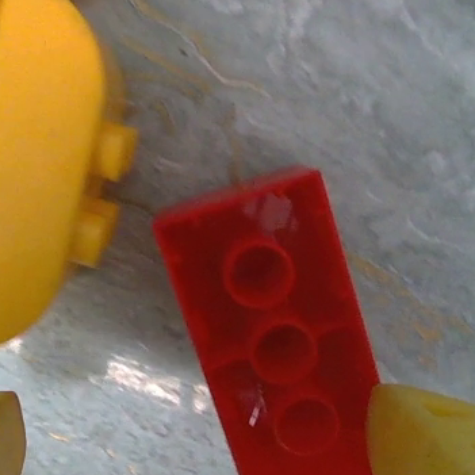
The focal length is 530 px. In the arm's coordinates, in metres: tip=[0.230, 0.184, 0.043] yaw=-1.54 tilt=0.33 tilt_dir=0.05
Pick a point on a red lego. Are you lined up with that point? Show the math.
Red lego: pixel (276, 334)
Spot straight below the gripper: (195, 388)
Error right in the image ≈ 0.015 m
Error up in the image ≈ 0.011 m
Image right, in the arm's axes = (cos(yaw), sin(yaw)) = (cos(-1.54), sin(-1.54)) = (0.031, -1.000)
Image up, in the arm's axes = (-sin(yaw), cos(yaw)) = (1.000, 0.031)
Move = error right * image right + error up * image up = 0.015 * (0.031, -1.000) + 0.011 * (1.000, 0.031) = (0.011, -0.015) m
Target = tip + move = (0.230, 0.184) + (0.011, -0.015) = (0.241, 0.169) m
Length of the move = sqrt(0.011^2 + (-0.015)^2) = 0.019 m
Lined up (within 0.02 m)? 0.019 < 0.02, so yes
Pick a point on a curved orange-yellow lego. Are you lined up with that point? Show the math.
Curved orange-yellow lego: pixel (19, 173)
Spot straight below the gripper: (195, 388)
Error right in the image ≈ -0.028 m
Error up in the image ≈ 0.043 m
Image right, in the arm's axes = (cos(yaw), sin(yaw)) = (cos(-1.54), sin(-1.54)) = (0.031, -1.000)
Image up, in the arm's axes = (-sin(yaw), cos(yaw)) = (1.000, 0.031)
Move = error right * image right + error up * image up = -0.028 * (0.031, -1.000) + 0.043 * (1.000, 0.031) = (0.042, 0.029) m
Target = tip + move = (0.230, 0.184) + (0.042, 0.029) = (0.272, 0.213) m
Length of the move = sqrt(0.042^2 + 0.029^2) = 0.051 m
Lined up (within 0.02 m)? 0.051 >= 0.02, so no
